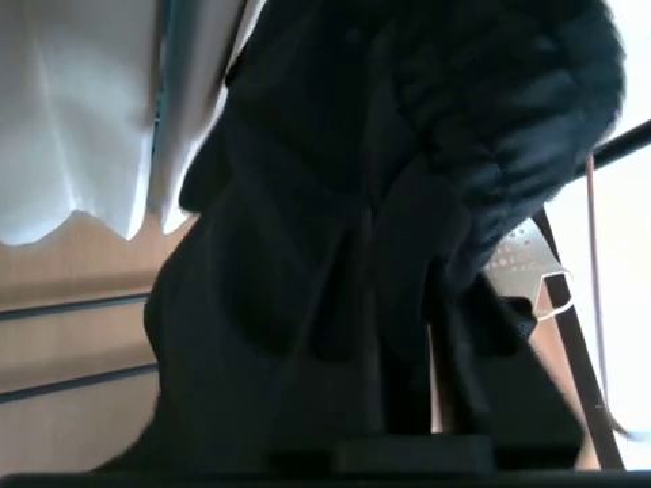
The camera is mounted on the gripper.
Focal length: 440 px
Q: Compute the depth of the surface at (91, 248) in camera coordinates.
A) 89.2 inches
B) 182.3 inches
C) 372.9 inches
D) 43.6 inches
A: D
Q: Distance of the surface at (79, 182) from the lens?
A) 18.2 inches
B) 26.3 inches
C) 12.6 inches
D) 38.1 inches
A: D
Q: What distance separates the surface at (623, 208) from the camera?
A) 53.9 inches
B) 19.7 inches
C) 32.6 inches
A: A
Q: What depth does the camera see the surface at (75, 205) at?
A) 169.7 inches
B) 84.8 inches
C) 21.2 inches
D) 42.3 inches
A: D
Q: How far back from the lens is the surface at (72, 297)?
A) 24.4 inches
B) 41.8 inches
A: B
